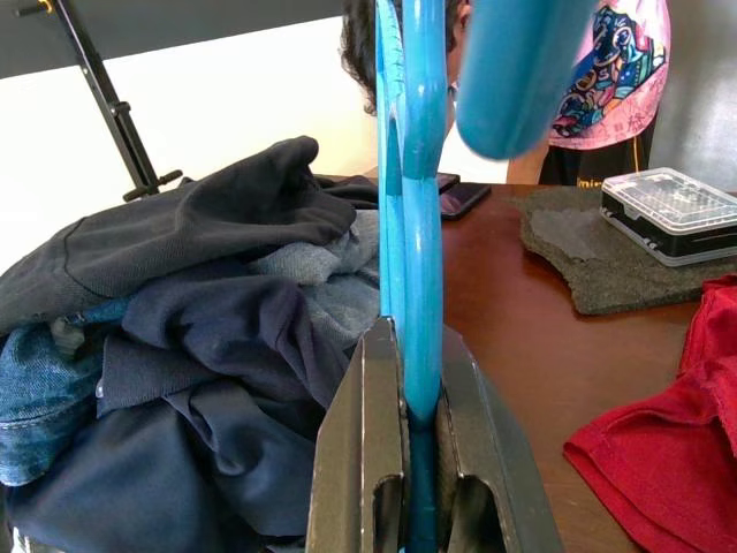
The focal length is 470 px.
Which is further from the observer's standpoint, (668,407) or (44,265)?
(668,407)

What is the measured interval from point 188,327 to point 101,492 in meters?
0.086

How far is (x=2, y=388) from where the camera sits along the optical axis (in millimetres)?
210

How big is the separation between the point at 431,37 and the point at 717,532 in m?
0.309

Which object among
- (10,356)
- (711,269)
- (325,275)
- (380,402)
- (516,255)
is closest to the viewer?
(380,402)

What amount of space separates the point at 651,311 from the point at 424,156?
437 mm

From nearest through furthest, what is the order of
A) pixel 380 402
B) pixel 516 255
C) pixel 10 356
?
pixel 380 402
pixel 10 356
pixel 516 255

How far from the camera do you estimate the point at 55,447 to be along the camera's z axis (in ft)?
0.771

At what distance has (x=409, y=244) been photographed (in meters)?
0.070

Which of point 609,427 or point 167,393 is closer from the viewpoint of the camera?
point 167,393

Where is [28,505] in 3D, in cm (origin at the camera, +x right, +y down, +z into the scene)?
(-16.3, 11.4, 22.3)

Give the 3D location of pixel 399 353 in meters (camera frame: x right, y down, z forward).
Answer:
(0.006, 0.015, 0.086)

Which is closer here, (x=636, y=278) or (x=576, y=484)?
(x=576, y=484)

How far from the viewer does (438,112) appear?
2.71 inches

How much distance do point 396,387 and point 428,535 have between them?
0.023 metres

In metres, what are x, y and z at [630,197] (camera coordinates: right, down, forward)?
(0.292, -0.080, 0.506)

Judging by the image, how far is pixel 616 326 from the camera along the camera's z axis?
41.4cm

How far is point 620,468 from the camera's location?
28.7 cm

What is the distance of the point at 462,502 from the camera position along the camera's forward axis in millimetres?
64

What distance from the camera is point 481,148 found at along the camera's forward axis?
3.63 inches

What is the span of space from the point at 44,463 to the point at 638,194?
57.2 cm

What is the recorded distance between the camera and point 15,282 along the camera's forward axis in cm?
21.5
